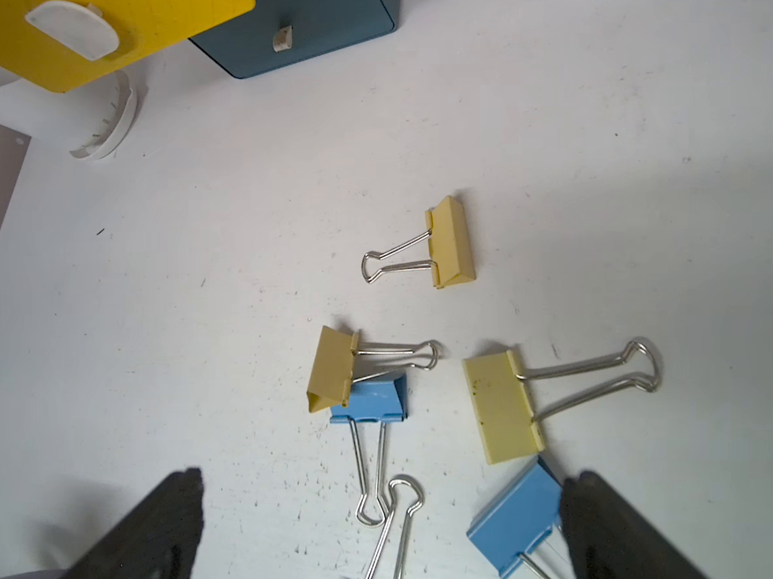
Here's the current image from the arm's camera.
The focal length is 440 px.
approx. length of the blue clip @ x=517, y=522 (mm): 51
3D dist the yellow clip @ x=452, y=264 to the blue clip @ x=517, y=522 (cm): 13
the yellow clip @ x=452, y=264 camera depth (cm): 28
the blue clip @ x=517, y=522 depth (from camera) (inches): 9
